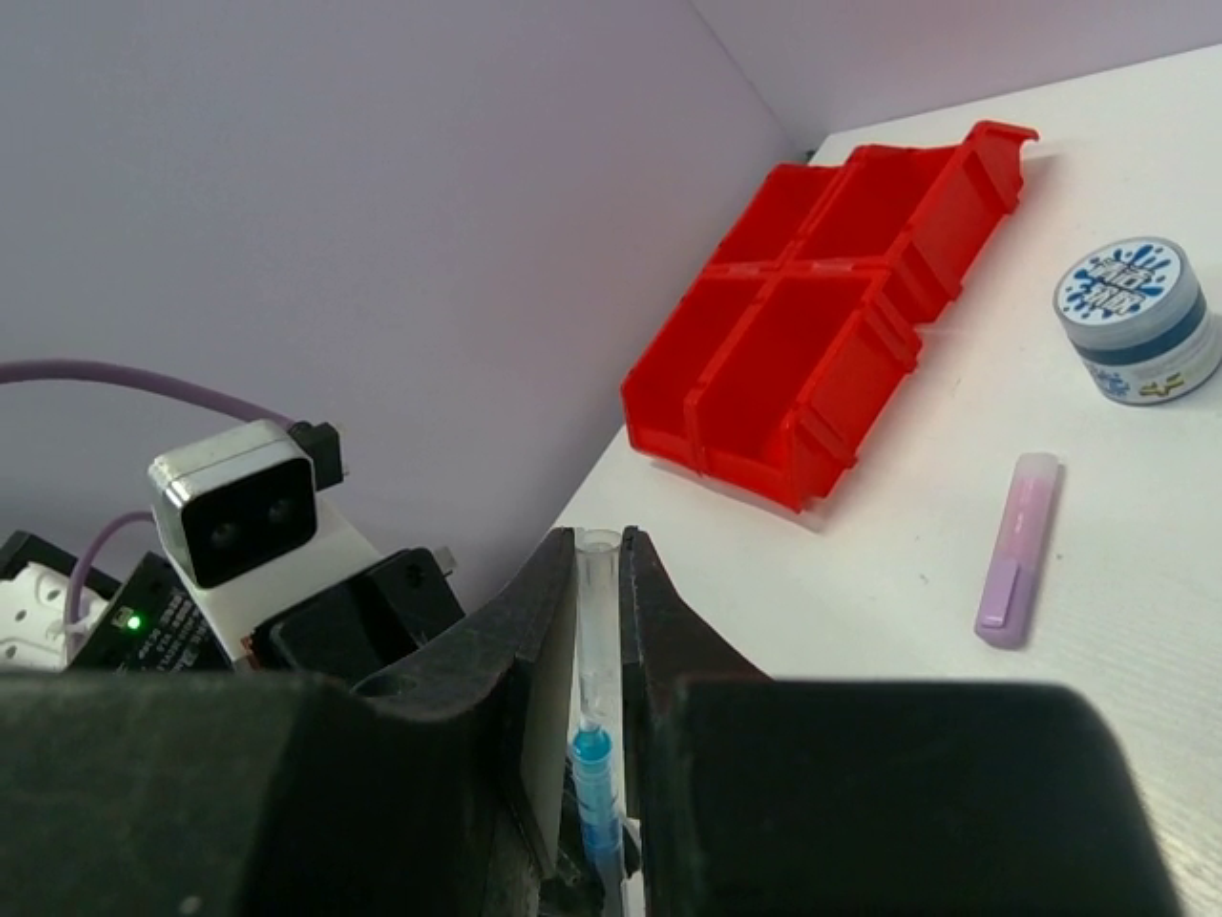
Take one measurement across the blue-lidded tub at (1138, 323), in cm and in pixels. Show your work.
True size ~ 9.0 cm
Edges: (1104, 249), (1177, 396)
Apparent size = sqrt((1177 - 1104)**2 + (396 - 249)**2) = 164 px
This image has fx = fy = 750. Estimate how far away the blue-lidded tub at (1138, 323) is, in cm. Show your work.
Depth = focal length * true size / apparent size = 750 * 9.0 / 164 = 41.2 cm
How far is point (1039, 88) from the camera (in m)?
0.652
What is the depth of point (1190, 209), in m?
0.474
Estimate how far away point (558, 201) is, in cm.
79.4
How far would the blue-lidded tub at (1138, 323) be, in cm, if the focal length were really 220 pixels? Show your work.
Depth = focal length * true size / apparent size = 220 * 9.0 / 164 = 12.1 cm
